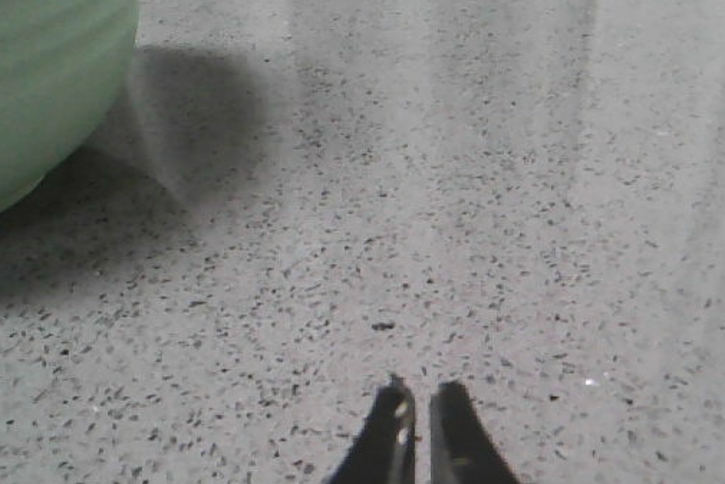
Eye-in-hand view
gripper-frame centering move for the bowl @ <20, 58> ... Left: 0.101 meters and up: 0.051 meters.
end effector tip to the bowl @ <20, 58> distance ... 0.146 meters.
